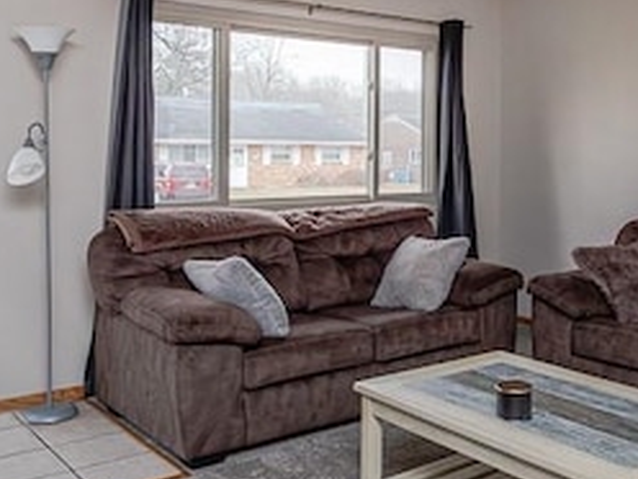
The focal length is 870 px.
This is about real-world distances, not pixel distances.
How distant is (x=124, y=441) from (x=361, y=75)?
2.79 meters

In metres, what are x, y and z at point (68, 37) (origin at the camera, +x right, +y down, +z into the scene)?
(-1.18, -0.98, 4.44)

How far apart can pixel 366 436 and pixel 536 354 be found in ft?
5.42

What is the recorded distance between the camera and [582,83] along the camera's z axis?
548cm

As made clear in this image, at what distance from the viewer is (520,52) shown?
19.5ft

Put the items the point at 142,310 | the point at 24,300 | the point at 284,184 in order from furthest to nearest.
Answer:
1. the point at 284,184
2. the point at 24,300
3. the point at 142,310

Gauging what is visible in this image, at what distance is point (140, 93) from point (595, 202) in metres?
2.87

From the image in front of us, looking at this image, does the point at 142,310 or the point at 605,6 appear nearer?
the point at 142,310

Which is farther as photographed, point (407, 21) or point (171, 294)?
point (407, 21)

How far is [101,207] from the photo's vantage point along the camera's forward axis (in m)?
4.70

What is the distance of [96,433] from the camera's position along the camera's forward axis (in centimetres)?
408

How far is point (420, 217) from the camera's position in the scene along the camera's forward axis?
5159 mm

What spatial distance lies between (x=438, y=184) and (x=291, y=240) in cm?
156

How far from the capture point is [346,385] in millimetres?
3998

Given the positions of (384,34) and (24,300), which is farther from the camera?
(384,34)

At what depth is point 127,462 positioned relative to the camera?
3707mm

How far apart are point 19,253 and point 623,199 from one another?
3.45m

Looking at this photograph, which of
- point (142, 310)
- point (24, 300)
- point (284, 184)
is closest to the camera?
point (142, 310)

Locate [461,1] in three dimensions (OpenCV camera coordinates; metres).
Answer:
(0.99, -1.64, 5.87)

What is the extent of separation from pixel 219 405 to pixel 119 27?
82.6 inches

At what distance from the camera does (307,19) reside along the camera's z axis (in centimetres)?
523

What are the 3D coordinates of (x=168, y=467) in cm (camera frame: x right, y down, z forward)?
(-58, 91, 363)

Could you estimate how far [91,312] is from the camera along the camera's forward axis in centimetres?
472
